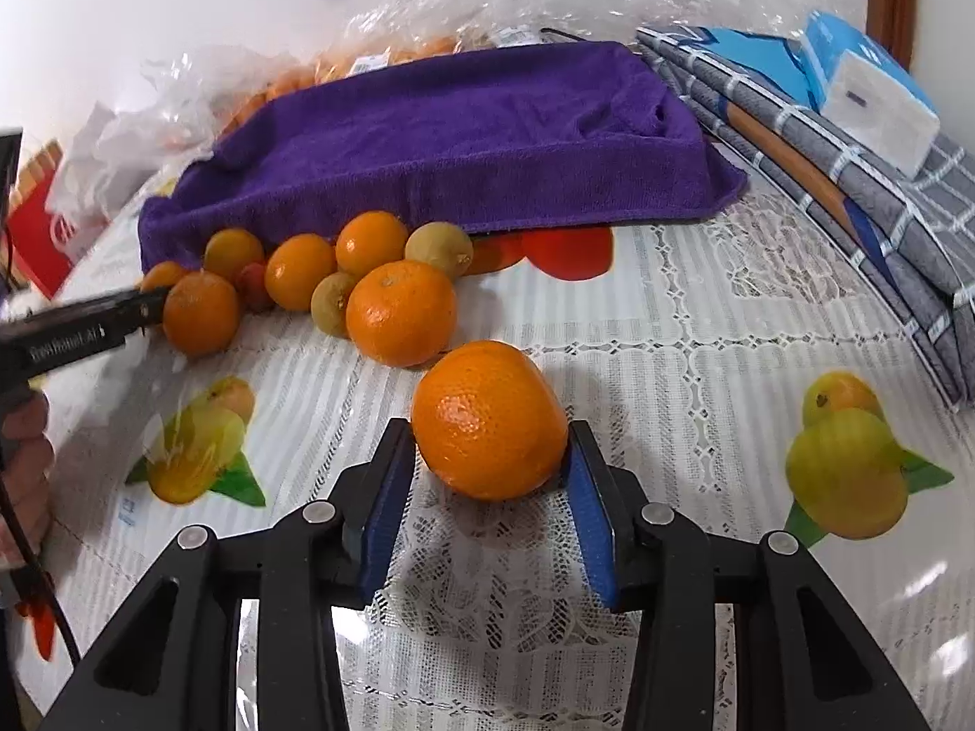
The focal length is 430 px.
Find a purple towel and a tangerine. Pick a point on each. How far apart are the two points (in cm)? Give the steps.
Purple towel: pixel (439, 126), depth: about 28.5 cm
Tangerine: pixel (486, 415), depth: about 10.0 cm
Gap across the image: about 16.4 cm
Depth gap = 28.5 - 10.0 = 18.5 cm
Straight-line distance = sqrt(gap across the image^2 + depth gap^2) = sqrt(16.4^2 + 18.5^2) = 24.7 cm
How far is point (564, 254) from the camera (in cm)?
18.4
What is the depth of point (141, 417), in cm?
15.9
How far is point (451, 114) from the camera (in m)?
0.30
